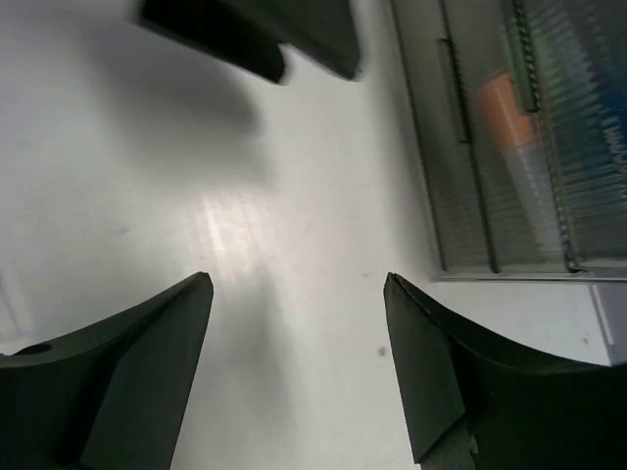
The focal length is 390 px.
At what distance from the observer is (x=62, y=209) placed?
0.213m

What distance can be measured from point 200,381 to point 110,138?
15.4 centimetres

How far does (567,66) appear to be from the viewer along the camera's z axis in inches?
7.04

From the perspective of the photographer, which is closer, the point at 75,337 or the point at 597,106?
the point at 75,337

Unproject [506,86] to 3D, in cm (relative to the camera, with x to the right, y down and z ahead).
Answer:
(10.7, -8.6, 21.1)

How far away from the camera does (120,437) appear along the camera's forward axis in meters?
0.082

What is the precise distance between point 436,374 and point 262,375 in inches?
6.66

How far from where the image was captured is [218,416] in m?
0.230

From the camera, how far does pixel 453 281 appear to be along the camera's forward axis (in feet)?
0.939

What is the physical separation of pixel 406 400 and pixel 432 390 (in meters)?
0.031

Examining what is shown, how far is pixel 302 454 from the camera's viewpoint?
24.5cm

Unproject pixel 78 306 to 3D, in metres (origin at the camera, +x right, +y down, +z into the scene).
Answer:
(-0.130, 0.037, 0.211)

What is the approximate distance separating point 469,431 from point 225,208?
199 mm

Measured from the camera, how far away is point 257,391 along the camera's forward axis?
239 mm

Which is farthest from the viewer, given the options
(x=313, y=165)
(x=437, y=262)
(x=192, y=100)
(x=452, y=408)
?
(x=437, y=262)

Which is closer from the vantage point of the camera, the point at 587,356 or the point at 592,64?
the point at 592,64

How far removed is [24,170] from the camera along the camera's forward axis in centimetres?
20.8
